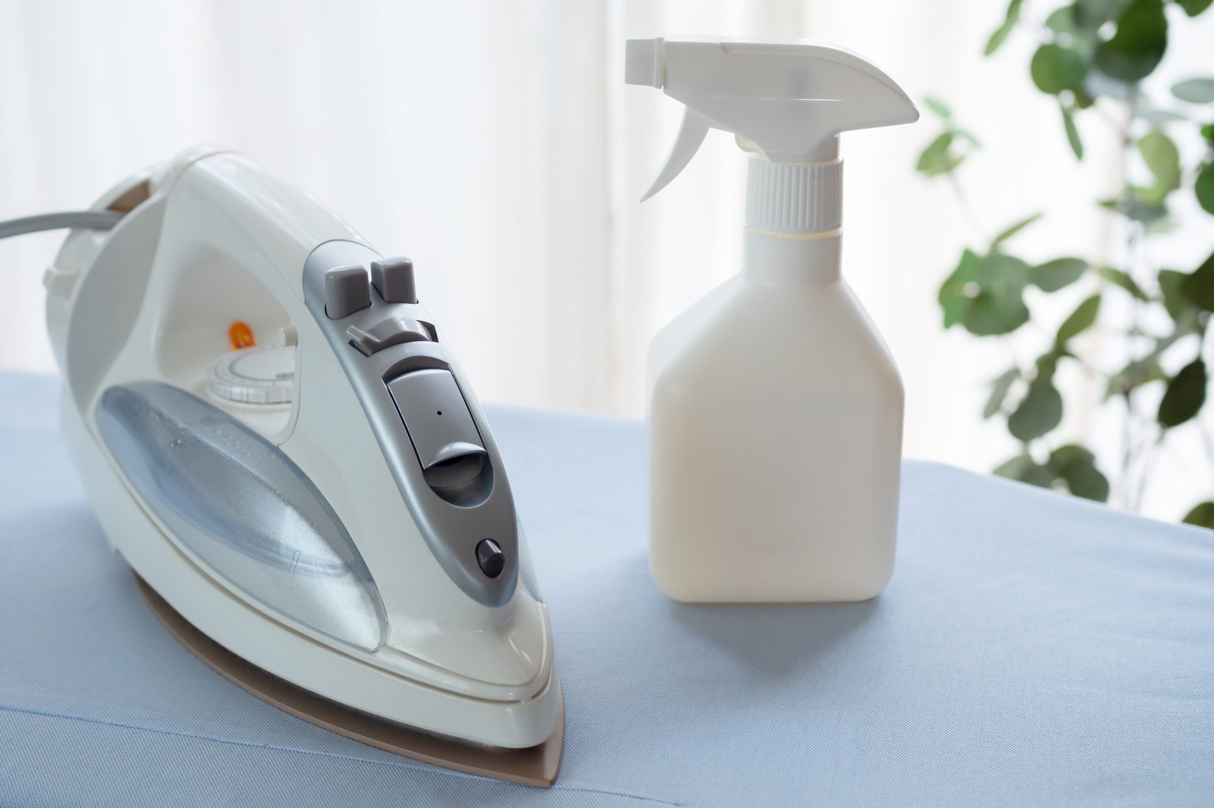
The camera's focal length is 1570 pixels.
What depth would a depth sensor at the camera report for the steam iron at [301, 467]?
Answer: ~50.7cm
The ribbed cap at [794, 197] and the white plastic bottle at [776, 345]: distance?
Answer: ~4.7cm
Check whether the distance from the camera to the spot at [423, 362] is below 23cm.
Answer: no
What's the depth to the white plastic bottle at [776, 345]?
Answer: ~50.3cm
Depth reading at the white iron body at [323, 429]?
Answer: ~49.5cm
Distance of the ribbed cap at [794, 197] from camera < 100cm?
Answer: yes
